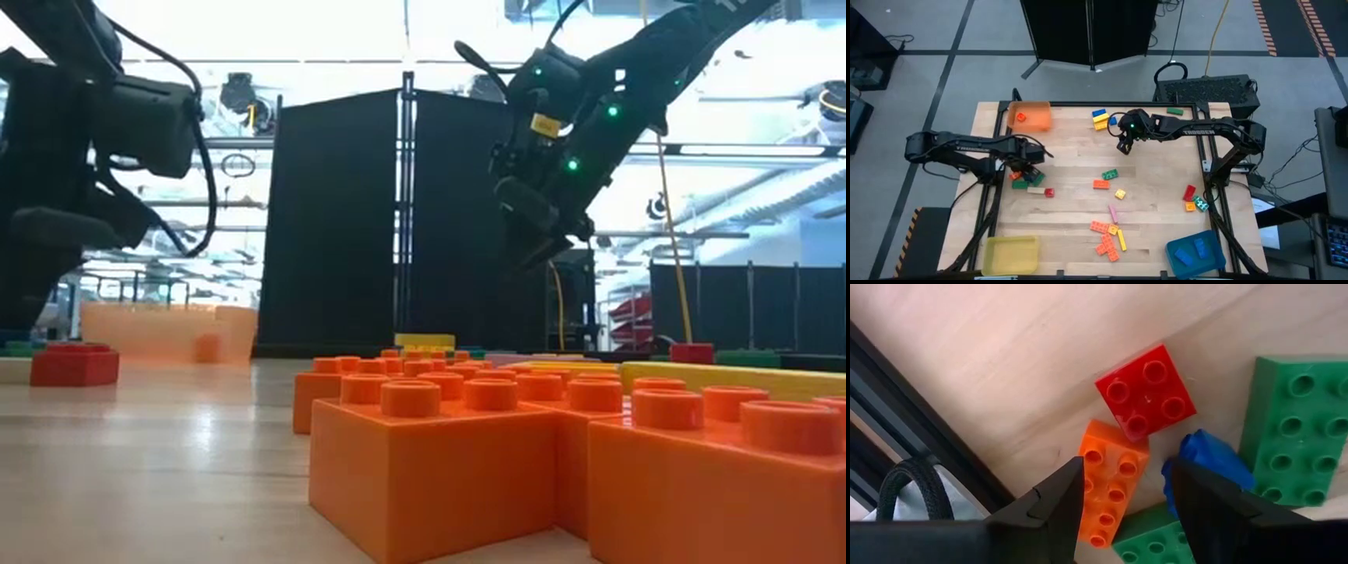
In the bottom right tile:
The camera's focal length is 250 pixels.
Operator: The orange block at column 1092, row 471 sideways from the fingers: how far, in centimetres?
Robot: Roughly 1.4cm to the left.
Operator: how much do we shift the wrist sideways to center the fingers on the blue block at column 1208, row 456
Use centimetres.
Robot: 3.5cm to the right to line up with the blue block at column 1208, row 456.
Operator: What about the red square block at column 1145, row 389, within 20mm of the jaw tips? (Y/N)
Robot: N
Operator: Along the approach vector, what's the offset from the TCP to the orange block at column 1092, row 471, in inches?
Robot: 0.4in in the pointing direction.
